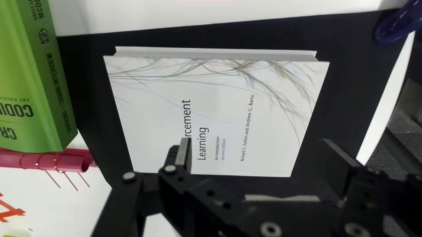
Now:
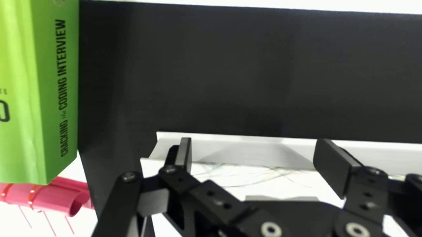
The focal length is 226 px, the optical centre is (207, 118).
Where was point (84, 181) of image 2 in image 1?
[86, 149]
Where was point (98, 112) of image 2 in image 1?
[84, 102]
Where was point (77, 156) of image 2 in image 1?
[78, 132]
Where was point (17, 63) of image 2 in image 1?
[31, 83]
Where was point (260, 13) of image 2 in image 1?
[164, 32]
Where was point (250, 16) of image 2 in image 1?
[159, 34]
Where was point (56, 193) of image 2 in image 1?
[70, 158]
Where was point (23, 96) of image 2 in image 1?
[38, 101]
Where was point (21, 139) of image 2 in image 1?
[42, 125]
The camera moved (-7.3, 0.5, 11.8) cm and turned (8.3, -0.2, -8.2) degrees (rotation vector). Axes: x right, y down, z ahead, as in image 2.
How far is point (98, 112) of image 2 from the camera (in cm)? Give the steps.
Match in image 1: (84, 102)
Lens distortion: small
With the camera's turn undone = (84, 102) rotated by (-8.3, 0.2, 8.2) degrees = (87, 117)
Shift in x = 87 - 98 = -11 px
Pixels from centre = 87 - 207 = -120 px
Depth = (focal length * move right - pixels from centre * move ahead) / shift = (226 * (-7.3) - (-120) * 11.8) / (-11) = (-1649.8 - (-1416)) / (-11) = -233.8 / (-11) = 21.3 cm
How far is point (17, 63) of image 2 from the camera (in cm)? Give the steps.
Match in image 1: (31, 83)
Lens distortion: small
With the camera's turn undone = (31, 83) rotated by (-8.3, 0.2, 8.2) degrees = (40, 92)
Shift in y = 92 - 63 = 29 px
Pixels from centre = 92 - 118 = -26 px
Depth = (focal length * move down - pixels from centre * move ahead) / shift = (226 * 0.5 - (-26) * 11.8) / 29 = (113 - (-306.8)) / 29 = 419.8 / 29 = 14.5 cm
